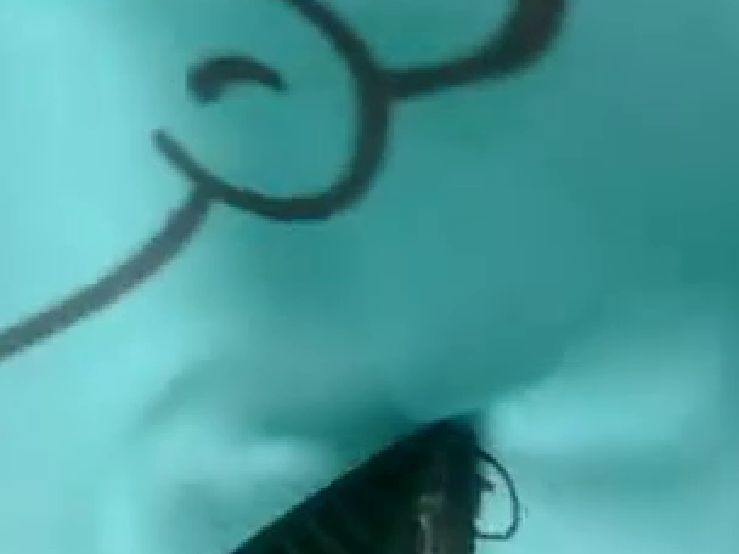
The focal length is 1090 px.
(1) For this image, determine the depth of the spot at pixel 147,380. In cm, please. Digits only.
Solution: 12.9
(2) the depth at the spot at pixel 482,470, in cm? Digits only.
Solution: 12.7
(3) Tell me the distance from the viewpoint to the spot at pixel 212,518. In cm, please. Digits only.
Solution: 13.4
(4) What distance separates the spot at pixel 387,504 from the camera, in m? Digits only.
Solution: 0.115
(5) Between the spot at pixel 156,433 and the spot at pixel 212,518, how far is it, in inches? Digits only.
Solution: 0.5
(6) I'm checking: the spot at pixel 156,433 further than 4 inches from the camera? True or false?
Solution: true
